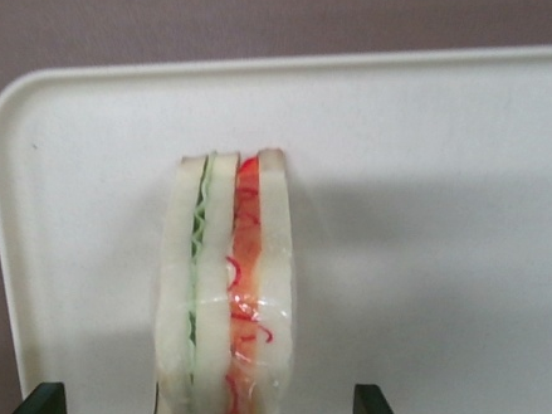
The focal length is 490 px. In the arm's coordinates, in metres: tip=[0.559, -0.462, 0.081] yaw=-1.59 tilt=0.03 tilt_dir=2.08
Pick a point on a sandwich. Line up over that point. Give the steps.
Sandwich: at (225, 341)
Spot straight below the gripper: (213, 390)
Error right in the image ≈ 0.005 m
Error up in the image ≈ 0.020 m
Image right, in the arm's axes = (cos(yaw), sin(yaw)) = (cos(-1.59), sin(-1.59)) = (-0.019, -1.000)
Image up, in the arm's axes = (-sin(yaw), cos(yaw)) = (1.000, -0.019)
Move = error right × image right + error up × image up = 0.005 × (-0.019, -1.000) + 0.020 × (1.000, -0.019) = (0.020, -0.005) m
New position = tip + move = (0.559, -0.462) + (0.020, -0.005) = (0.579, -0.467) m
Length of the move = √(0.020² + (-0.005)²) = 0.021 m
Lined up already (within 0.02 m)? 0.021 ≥ 0.02, so no
